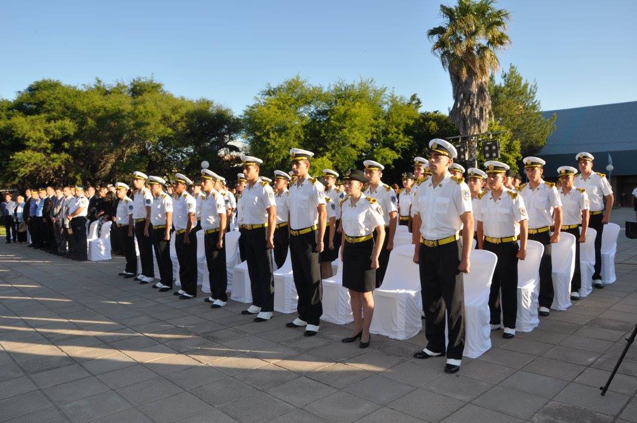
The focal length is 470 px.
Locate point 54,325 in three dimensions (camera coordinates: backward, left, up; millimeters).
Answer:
(-5973, 3379, -1456)

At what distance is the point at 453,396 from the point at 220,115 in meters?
36.1

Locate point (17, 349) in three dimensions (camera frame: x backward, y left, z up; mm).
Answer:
(-5082, 3276, -1497)

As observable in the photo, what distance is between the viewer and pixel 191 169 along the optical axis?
119ft

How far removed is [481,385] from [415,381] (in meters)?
0.52

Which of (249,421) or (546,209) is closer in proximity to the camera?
(249,421)

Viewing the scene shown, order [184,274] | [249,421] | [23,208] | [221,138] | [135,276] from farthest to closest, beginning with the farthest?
[221,138]
[23,208]
[135,276]
[184,274]
[249,421]

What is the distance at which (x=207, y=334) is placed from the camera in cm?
532

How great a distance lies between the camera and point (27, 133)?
1150 inches

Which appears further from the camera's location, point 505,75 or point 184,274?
point 505,75

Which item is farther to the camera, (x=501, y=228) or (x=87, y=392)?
(x=501, y=228)

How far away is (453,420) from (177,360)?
264cm

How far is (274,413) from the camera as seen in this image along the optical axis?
338cm

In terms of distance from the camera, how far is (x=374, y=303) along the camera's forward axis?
5.25 meters

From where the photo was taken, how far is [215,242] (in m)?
6.95

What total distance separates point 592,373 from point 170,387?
3523mm

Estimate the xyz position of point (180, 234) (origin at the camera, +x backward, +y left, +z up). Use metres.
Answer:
(-7.50, 2.21, -0.37)

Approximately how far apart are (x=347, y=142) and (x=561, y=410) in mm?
30422

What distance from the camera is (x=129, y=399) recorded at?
369 centimetres

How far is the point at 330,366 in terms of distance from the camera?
13.9ft

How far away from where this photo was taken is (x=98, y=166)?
3319 cm

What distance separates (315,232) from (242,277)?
1.90 metres

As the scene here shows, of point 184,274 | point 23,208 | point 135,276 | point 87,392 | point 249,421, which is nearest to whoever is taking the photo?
point 249,421
